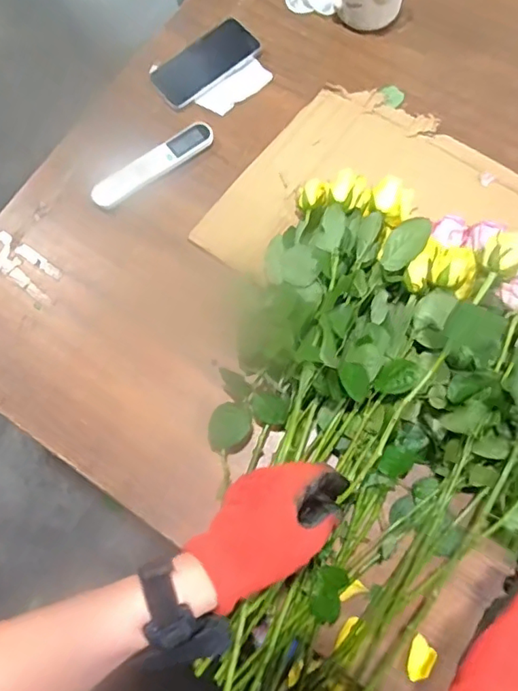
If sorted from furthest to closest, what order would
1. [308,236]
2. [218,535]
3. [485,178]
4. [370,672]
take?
[485,178]
[308,236]
[370,672]
[218,535]

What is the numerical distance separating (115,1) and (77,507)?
136.4 cm

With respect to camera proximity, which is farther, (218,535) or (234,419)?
(234,419)

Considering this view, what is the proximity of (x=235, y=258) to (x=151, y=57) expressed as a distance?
14.08 inches

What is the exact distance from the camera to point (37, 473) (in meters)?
1.294

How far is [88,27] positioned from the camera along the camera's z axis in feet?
5.150

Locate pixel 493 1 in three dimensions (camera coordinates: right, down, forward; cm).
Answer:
(35.8, -52.7, 82.6)

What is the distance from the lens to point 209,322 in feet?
2.110

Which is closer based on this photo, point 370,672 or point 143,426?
point 370,672

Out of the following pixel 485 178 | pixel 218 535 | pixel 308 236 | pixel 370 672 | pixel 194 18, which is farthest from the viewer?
pixel 194 18

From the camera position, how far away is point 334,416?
570mm

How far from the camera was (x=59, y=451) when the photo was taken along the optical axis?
61.2cm

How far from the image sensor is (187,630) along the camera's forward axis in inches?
14.89

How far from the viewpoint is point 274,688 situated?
53.1 cm

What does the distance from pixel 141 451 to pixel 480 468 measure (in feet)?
1.189

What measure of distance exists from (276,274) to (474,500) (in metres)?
0.318

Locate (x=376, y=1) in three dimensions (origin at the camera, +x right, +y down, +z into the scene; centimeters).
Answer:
(16.4, -47.9, 75.3)

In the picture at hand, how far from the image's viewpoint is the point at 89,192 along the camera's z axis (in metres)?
0.718

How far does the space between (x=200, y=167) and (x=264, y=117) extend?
121mm

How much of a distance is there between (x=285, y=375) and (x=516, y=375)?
237mm

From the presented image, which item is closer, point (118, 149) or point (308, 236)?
point (308, 236)

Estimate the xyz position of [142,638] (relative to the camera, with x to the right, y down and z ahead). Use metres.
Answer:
(-0.080, 0.202, 0.372)

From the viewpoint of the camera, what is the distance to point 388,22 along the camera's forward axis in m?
0.804
